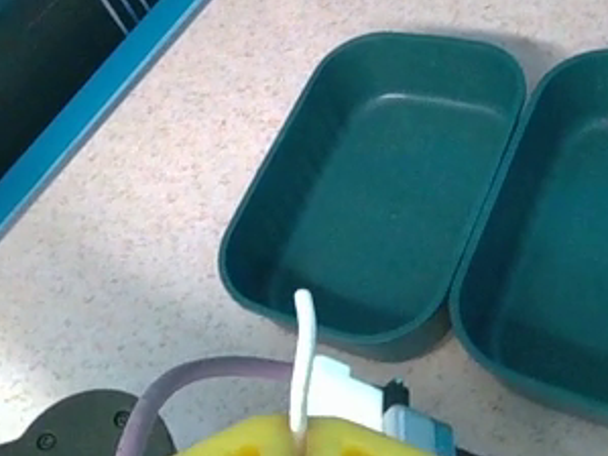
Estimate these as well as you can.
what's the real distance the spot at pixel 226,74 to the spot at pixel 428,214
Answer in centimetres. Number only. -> 26.2
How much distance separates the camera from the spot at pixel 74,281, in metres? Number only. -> 0.665
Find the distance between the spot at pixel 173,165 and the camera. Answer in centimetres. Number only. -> 69.8
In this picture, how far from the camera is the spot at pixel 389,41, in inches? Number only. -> 23.9
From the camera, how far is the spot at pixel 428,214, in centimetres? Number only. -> 58.5
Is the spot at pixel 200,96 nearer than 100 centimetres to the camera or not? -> Yes.
